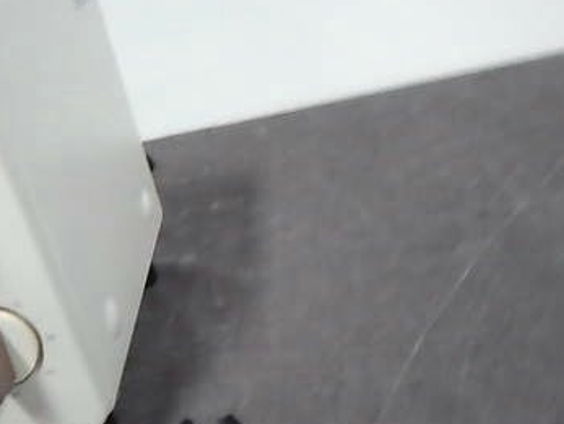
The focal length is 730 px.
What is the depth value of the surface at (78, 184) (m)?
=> 0.315 meters.
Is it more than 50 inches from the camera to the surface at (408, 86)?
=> Nope.
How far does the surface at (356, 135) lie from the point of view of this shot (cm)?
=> 62.0 centimeters.
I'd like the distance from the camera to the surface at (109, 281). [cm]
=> 32.8 centimeters.
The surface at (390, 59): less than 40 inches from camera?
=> Yep.
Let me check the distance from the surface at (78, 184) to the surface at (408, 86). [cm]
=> 45.6 centimeters.
